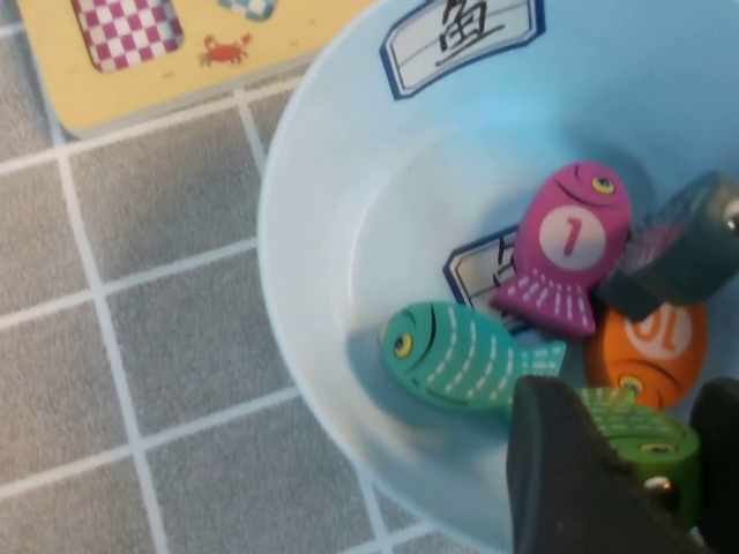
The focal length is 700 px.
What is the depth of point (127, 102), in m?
0.178
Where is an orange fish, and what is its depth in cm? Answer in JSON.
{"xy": [652, 347], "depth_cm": 15.4}
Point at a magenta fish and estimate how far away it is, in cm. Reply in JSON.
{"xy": [566, 247], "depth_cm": 15.9}
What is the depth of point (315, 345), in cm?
14.0
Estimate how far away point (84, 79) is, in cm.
17.9
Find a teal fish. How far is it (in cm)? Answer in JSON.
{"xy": [456, 352], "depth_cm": 15.1}
